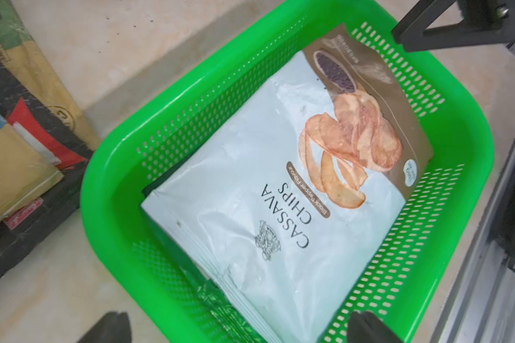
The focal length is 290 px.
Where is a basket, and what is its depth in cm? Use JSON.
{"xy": [176, 122], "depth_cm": 24.7}
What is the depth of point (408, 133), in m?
0.306
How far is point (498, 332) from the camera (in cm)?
34.5
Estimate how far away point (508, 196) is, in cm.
40.6
